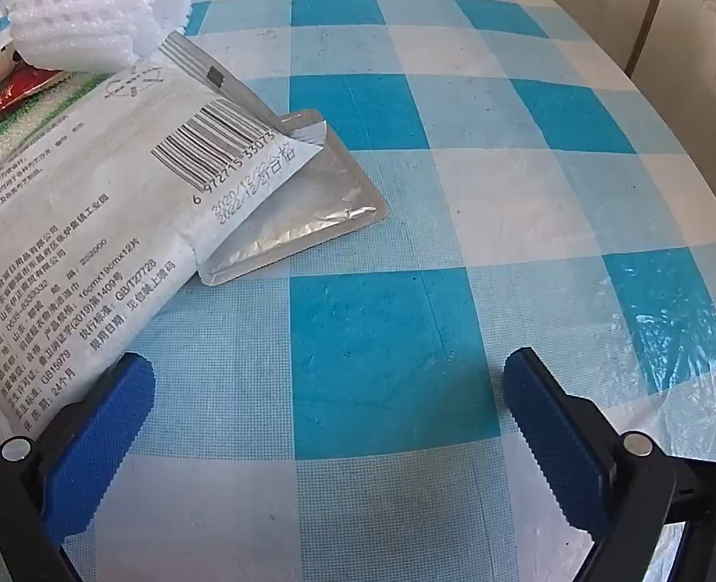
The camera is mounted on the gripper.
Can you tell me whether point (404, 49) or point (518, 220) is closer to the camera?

Point (518, 220)

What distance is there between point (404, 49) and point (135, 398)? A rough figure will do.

20 centimetres

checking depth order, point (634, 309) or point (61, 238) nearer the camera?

Point (61, 238)

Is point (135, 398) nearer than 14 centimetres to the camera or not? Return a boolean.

True

